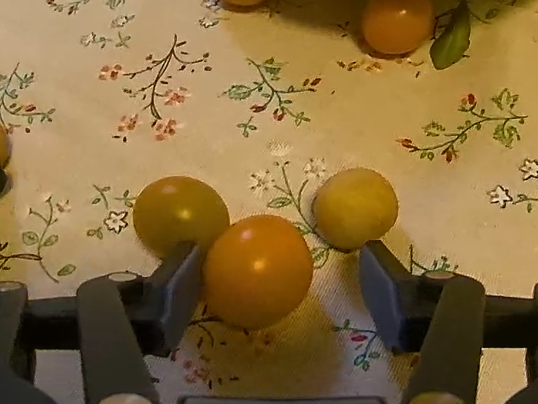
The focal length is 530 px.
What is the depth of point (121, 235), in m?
0.183
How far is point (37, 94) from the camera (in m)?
0.224
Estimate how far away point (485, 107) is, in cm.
20.3
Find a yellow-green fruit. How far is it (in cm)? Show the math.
Location: (357, 204)
Endpoints: (316, 225), (393, 189)
Apparent span = sqrt((393 - 316)**2 + (225 - 189)**2) = 85 px
Actual span ~ 2.7 cm
Distance from the camera = focal length * actual span / apparent span = 530 * 2.7 / 85 = 16.8 cm
